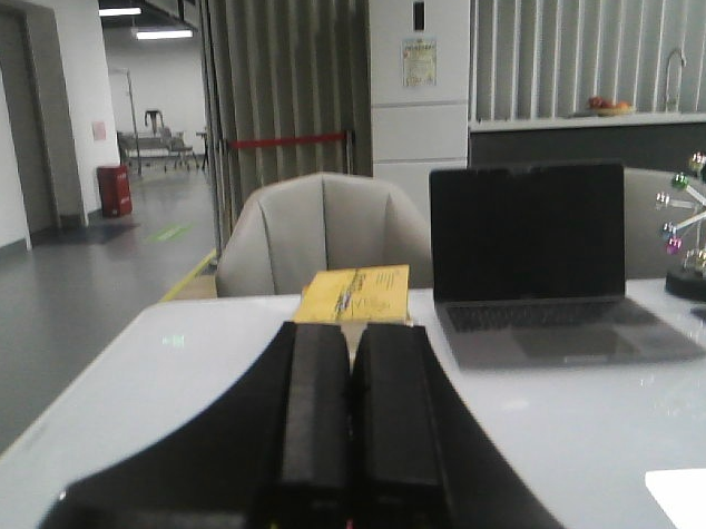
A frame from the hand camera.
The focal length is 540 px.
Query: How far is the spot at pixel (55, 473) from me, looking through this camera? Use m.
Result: 0.505 m
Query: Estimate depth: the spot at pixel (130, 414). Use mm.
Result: 597 mm
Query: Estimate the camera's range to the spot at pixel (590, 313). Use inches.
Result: 31.2 in
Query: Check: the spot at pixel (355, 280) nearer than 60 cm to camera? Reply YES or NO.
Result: NO
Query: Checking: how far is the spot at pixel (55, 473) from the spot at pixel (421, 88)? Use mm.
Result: 3065 mm
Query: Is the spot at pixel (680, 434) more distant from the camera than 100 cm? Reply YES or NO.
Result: NO
